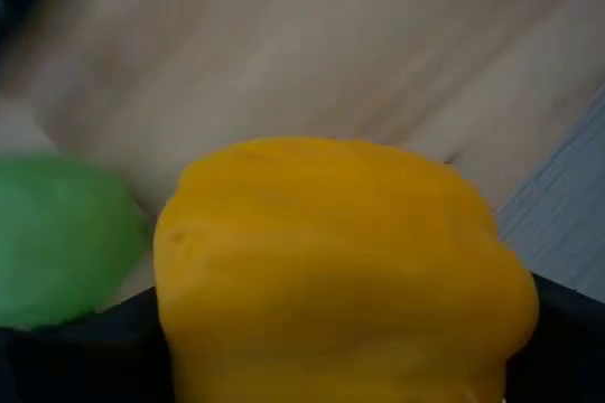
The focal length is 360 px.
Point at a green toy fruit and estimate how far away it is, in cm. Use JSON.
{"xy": [37, 242], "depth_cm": 15.3}
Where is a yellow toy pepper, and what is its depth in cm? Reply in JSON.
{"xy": [341, 269], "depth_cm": 6.3}
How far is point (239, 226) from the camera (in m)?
0.067
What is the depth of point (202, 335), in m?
0.063
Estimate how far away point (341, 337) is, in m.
0.065
